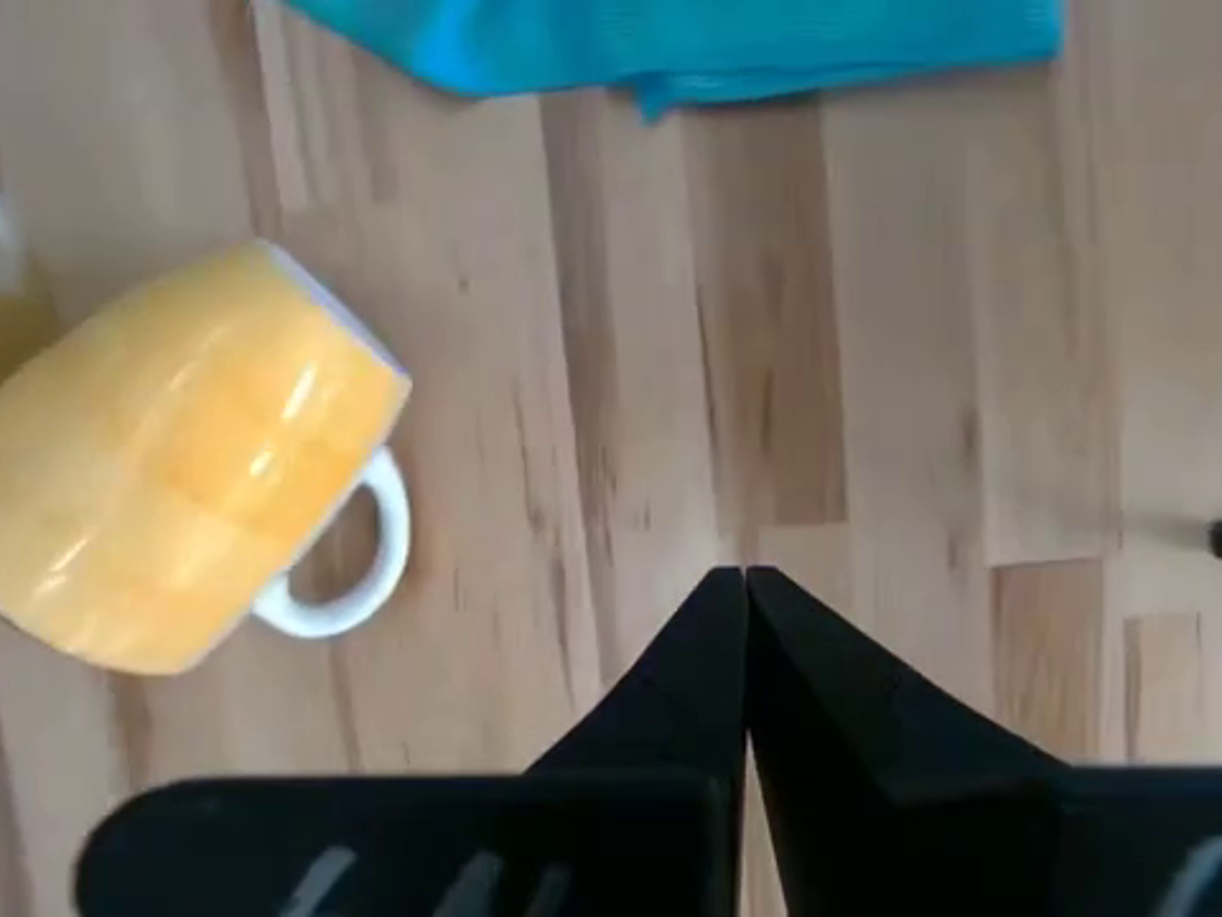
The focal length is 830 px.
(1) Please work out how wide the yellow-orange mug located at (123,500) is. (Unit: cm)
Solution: Approximately 11 centimetres.
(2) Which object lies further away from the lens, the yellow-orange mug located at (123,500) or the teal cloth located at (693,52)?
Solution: The teal cloth.
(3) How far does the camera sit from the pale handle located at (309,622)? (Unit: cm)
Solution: Approximately 28 centimetres.
